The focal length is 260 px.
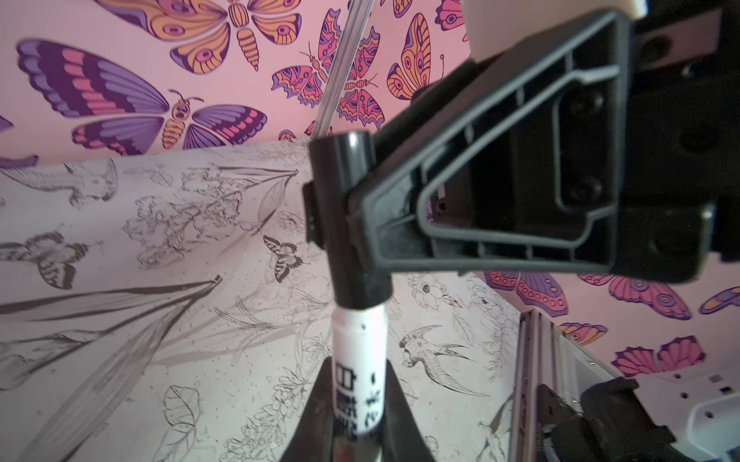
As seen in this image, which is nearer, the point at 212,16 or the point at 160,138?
the point at 212,16

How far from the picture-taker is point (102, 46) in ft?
1.149

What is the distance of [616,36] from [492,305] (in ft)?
1.976

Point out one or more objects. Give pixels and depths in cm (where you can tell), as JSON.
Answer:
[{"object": "white pen", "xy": [358, 339], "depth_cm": 6.0}, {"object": "black cap", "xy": [348, 215]}]

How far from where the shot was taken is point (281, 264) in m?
0.415

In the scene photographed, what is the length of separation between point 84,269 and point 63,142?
0.213 meters

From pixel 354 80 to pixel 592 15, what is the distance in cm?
72.1

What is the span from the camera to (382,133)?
72 millimetres

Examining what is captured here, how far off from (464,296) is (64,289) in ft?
2.003

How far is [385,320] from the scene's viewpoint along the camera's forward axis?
0.064 m

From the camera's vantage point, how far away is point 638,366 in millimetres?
555

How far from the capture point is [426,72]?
60.6 centimetres

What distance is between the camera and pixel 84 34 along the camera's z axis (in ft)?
1.090

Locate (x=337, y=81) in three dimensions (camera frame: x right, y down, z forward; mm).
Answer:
(-48, -369, 710)

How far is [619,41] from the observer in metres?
0.063

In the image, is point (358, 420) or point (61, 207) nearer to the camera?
point (358, 420)

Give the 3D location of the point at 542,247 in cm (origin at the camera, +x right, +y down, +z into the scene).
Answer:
(5.0, 0.5, 6.9)

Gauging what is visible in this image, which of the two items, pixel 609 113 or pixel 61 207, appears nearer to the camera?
pixel 609 113
